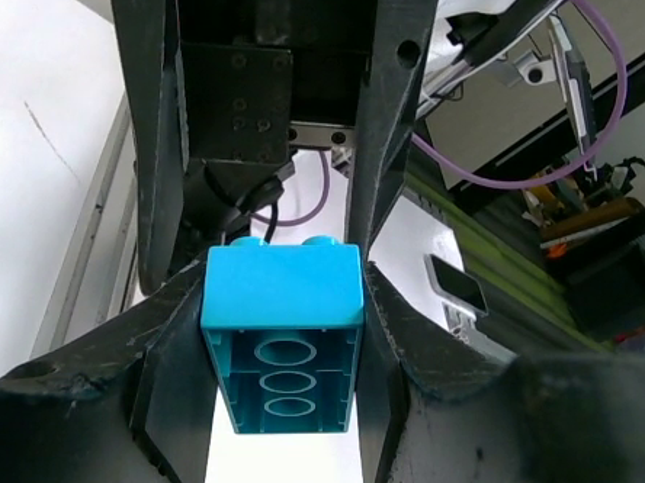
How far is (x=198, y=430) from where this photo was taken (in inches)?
4.41

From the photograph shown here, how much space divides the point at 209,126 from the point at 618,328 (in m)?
4.366

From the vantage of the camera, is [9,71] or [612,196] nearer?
[9,71]

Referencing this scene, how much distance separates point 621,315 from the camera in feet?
12.877

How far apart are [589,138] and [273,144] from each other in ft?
2.136

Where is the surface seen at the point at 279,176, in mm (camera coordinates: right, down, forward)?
(-40, -62, 533)

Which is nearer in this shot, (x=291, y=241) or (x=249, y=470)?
(x=249, y=470)

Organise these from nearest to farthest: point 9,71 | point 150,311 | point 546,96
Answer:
point 150,311 → point 9,71 → point 546,96

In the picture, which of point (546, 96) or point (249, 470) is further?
point (546, 96)

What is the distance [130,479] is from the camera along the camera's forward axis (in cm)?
7.2

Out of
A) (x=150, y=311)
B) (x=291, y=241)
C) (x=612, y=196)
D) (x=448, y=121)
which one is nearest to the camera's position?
(x=150, y=311)

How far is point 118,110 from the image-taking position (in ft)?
2.058

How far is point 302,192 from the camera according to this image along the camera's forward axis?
31.54 inches

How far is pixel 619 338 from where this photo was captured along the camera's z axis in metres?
4.073

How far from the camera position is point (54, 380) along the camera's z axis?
68 mm

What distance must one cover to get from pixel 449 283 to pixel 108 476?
0.919 meters

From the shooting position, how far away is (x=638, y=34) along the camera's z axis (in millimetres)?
3147

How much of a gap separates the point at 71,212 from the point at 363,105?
412 mm

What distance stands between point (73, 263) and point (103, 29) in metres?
0.344

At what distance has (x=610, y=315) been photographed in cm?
396.6

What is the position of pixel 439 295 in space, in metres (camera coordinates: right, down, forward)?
(0.188, 0.085, 0.930)

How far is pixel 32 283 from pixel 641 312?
4.174 meters

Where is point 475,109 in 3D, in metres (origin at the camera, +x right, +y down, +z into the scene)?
(1.012, -0.876, 3.744)
